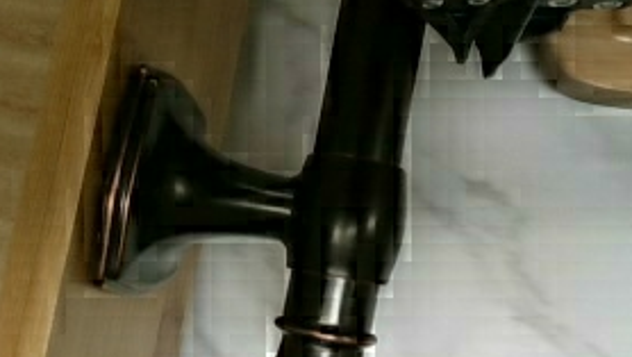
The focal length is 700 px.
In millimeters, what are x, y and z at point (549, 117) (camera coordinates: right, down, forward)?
(83, -22, 249)

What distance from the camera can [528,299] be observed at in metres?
0.242

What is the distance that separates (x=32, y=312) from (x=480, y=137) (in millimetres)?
166

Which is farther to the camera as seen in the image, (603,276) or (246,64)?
(246,64)

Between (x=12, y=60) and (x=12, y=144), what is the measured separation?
2.7cm

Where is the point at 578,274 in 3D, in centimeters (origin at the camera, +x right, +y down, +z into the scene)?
(9.1, 3.3, 24.2)

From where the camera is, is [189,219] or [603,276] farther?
[603,276]

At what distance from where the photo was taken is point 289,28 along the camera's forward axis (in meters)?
0.264

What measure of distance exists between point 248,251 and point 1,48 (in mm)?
106

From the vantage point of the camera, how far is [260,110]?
0.261 meters

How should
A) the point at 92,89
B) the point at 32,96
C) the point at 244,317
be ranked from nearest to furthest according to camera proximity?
the point at 92,89 → the point at 32,96 → the point at 244,317

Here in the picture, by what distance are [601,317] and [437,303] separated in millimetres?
56

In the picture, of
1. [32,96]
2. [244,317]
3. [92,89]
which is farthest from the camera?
[244,317]

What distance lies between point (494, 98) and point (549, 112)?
2.0 centimetres

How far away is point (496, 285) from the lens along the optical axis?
24.4cm

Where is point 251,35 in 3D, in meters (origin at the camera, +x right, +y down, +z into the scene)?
(-0.024, -0.054, 0.266)

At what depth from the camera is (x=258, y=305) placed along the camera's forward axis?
0.831ft

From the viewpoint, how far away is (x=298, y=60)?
262 millimetres

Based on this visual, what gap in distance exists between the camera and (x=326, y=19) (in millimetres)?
263

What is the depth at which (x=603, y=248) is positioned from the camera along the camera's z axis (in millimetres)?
242

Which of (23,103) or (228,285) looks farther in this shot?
(228,285)

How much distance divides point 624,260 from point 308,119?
122 millimetres

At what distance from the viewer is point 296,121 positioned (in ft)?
0.849
